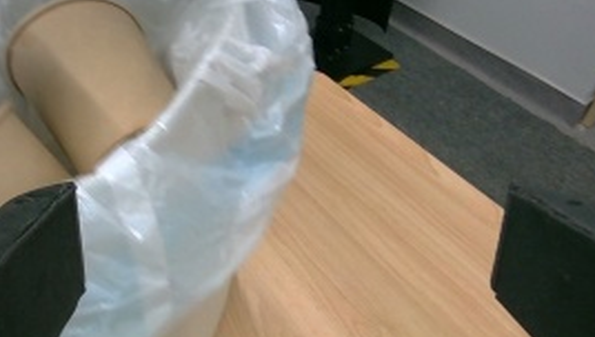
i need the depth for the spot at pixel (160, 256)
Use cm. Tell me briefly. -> 15.3 cm from the camera.
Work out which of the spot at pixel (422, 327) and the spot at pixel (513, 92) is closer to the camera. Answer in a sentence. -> That's the spot at pixel (422, 327).
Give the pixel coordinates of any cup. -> (85, 63)
